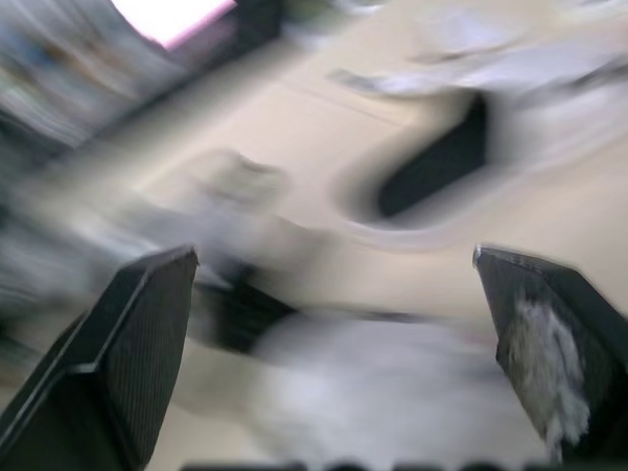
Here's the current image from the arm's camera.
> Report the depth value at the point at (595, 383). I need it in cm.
6.1 cm.
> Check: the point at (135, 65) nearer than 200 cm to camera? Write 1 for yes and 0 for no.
1
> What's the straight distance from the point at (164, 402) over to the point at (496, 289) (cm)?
7.4 cm.
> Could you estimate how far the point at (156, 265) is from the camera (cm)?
7.8 cm.
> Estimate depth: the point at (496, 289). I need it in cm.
9.2 cm.
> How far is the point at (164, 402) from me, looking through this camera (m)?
0.078 m.
